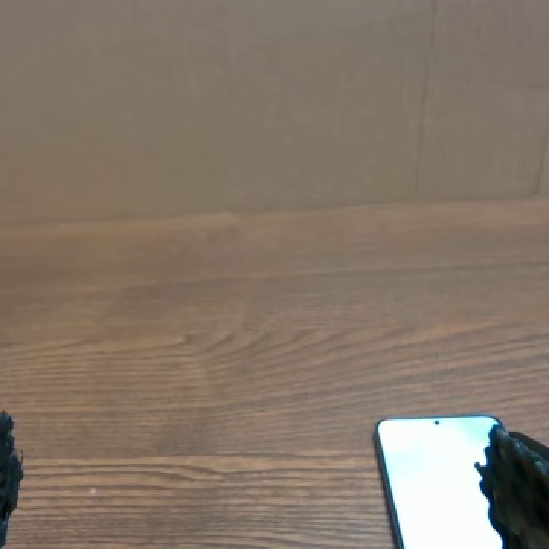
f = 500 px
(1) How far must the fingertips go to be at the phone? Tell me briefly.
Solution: approx 23.6 cm
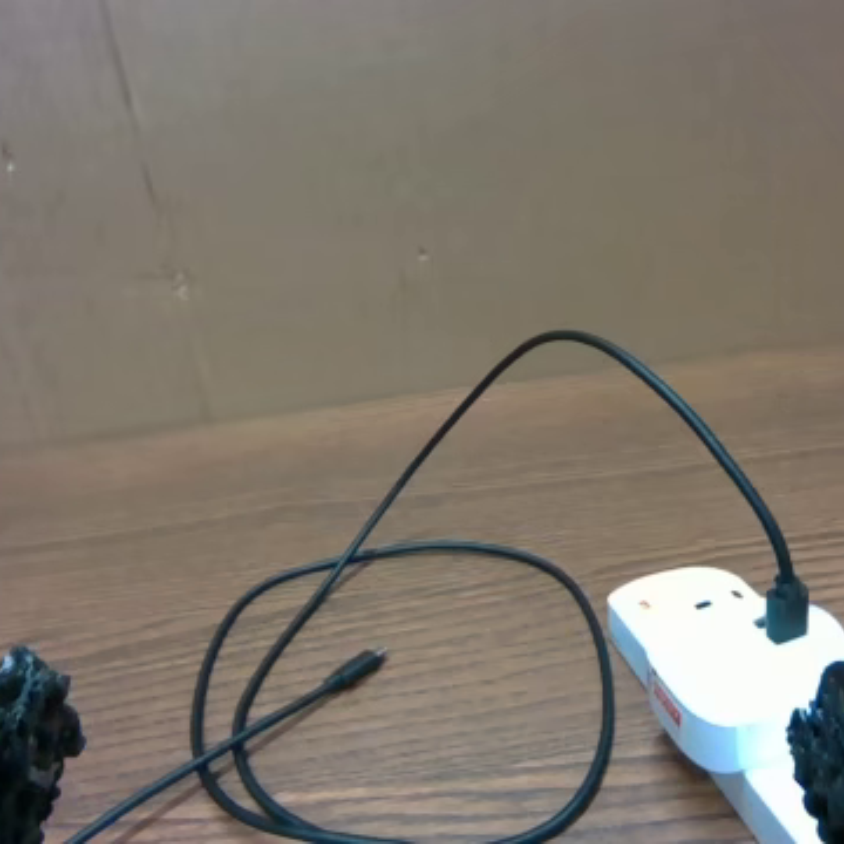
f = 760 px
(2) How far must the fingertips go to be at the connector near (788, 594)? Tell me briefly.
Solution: approx 20.1 cm
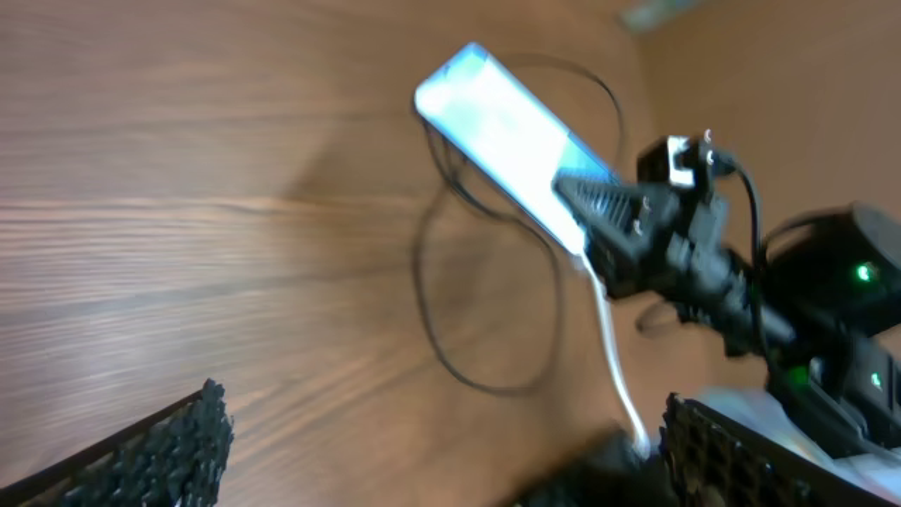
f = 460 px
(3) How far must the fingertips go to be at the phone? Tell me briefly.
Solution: approx 28.2 cm
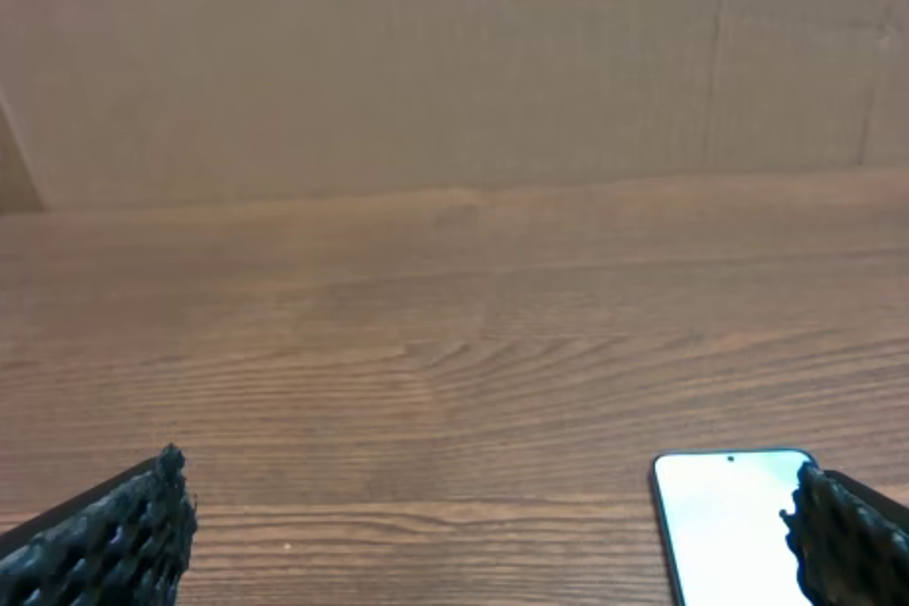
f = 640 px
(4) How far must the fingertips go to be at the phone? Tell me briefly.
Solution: approx 23.6 cm
